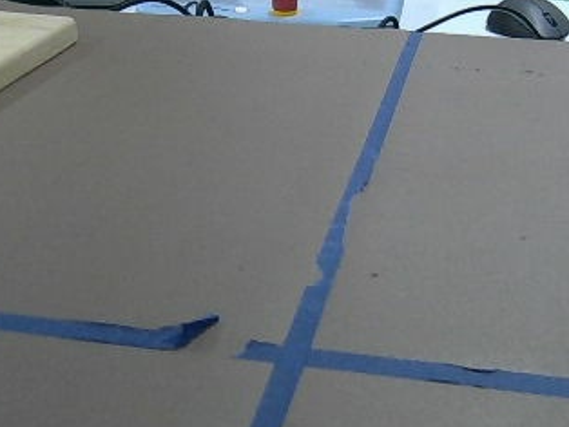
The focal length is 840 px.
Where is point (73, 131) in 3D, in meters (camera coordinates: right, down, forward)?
(-0.116, -0.045, 0.478)

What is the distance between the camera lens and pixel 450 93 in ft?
1.72

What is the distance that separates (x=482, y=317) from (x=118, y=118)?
26.5 centimetres

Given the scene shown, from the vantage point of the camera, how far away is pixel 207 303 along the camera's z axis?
0.33 metres

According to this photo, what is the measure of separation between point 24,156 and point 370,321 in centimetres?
22.4

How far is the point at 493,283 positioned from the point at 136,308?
0.14 m

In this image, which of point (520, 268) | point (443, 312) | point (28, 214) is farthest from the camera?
point (28, 214)

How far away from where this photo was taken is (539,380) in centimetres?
27.9

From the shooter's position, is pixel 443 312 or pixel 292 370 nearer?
pixel 292 370

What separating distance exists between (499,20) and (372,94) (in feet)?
1.69

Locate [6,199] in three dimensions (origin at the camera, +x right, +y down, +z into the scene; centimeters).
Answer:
(-12.9, -0.6, 40.5)

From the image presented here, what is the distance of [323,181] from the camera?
1.371ft

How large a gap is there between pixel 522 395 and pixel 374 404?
0.166 feet

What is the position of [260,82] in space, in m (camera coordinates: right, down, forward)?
(-0.015, -0.083, 0.544)

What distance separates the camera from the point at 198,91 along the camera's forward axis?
53.1cm

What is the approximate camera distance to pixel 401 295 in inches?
12.89

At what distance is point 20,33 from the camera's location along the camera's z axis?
0.58 metres

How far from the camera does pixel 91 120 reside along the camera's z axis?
1.612ft

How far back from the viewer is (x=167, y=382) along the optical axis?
0.936 feet

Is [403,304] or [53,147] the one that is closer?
[403,304]

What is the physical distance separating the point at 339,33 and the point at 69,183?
0.946 feet

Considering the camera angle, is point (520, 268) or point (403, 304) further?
point (520, 268)

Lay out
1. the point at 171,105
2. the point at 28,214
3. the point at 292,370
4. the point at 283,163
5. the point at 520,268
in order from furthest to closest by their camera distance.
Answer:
1. the point at 171,105
2. the point at 283,163
3. the point at 28,214
4. the point at 520,268
5. the point at 292,370
